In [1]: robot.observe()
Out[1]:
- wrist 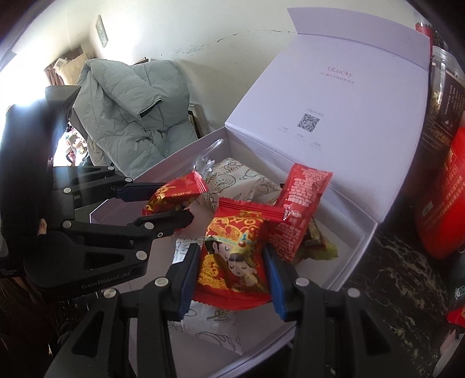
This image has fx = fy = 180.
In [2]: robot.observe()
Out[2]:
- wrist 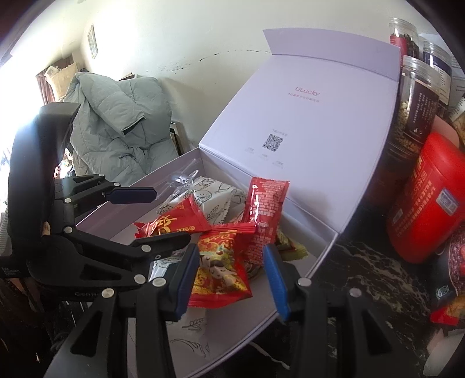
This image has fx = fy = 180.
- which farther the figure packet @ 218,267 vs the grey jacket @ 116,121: the grey jacket
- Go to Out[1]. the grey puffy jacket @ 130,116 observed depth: 56.1cm
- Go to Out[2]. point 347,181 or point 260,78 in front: point 347,181
